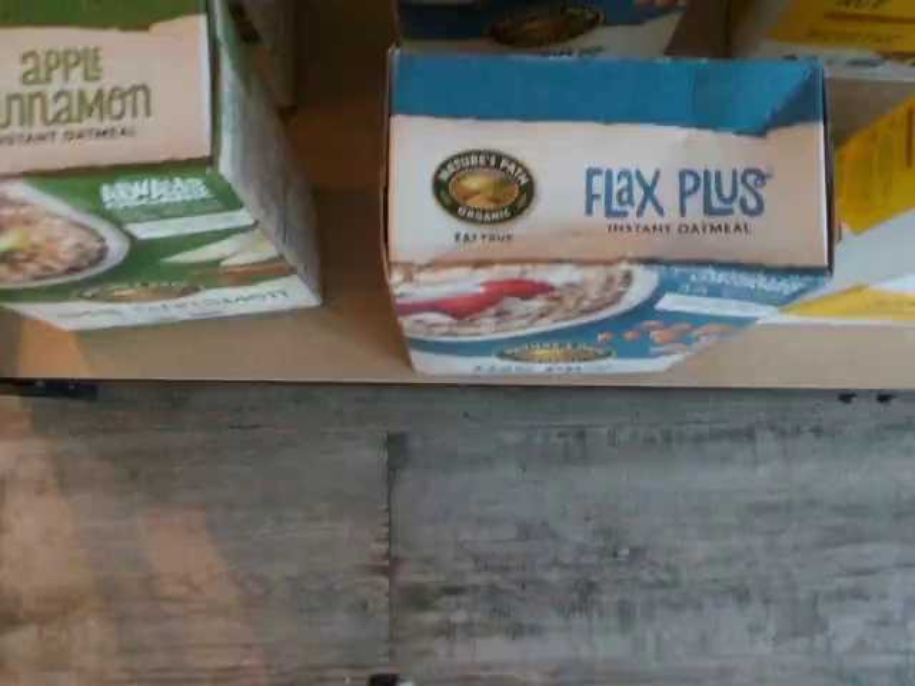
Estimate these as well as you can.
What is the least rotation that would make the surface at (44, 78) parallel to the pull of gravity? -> about 86 deg
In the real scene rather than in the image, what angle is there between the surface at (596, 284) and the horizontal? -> about 84 deg
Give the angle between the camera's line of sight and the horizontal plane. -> about 83 deg
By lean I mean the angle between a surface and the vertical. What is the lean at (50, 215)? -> about 6 deg
